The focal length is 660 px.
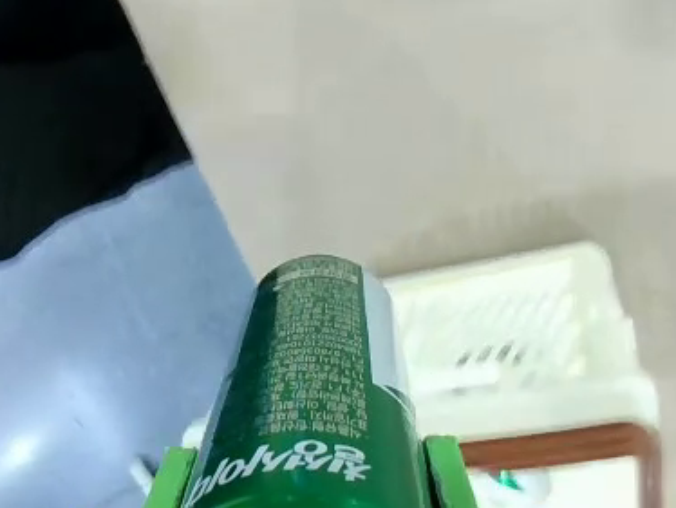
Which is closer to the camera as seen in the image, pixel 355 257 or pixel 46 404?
pixel 355 257

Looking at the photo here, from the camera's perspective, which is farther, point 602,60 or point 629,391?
point 602,60

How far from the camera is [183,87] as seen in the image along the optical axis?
0.45m

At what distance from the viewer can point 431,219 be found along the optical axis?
445 millimetres

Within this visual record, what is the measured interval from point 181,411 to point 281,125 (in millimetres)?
1433

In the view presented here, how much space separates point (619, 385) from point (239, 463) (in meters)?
0.21

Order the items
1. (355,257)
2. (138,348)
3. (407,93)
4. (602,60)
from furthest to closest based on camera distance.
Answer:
(138,348) → (355,257) → (407,93) → (602,60)

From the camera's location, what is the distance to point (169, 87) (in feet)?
1.47

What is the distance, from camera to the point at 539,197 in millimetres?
421

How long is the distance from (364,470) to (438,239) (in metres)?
0.35

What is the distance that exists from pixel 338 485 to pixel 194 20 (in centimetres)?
38.9

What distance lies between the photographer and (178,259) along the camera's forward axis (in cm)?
154.7

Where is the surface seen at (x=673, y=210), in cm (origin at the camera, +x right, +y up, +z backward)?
(22.4, 3.2, -40.0)

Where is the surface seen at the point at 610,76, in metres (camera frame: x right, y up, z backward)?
(0.170, 0.112, -0.377)

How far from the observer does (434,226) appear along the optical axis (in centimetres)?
44.7

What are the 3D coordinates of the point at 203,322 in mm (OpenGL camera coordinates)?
(-333, -169, -1598)

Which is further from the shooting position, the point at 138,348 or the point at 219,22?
the point at 138,348

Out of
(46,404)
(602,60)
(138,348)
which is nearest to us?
(602,60)

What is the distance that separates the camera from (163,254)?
1.55 metres

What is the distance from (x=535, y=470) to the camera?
263 mm

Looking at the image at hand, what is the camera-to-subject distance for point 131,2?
42.7cm

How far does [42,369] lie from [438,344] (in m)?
1.72
